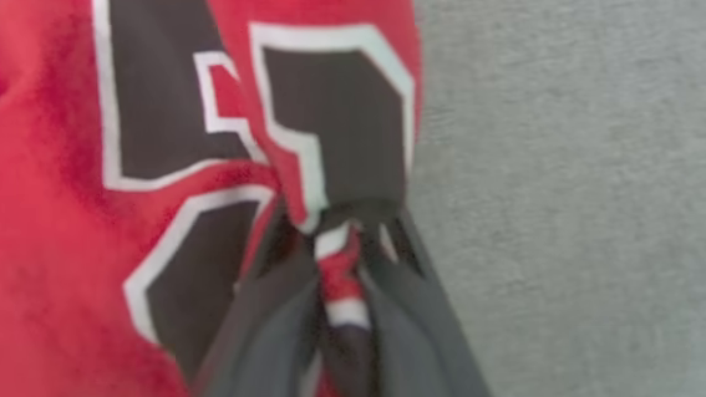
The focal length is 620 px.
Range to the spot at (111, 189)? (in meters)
approximately 0.139 meters
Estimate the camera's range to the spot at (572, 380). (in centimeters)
approximately 17.5 centimeters
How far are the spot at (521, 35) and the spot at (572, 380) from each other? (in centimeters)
approximately 9.9 centimeters
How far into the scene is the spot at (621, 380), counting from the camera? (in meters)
approximately 0.177 meters
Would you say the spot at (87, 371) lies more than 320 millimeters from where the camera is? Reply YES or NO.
NO
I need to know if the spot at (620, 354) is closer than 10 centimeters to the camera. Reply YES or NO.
NO
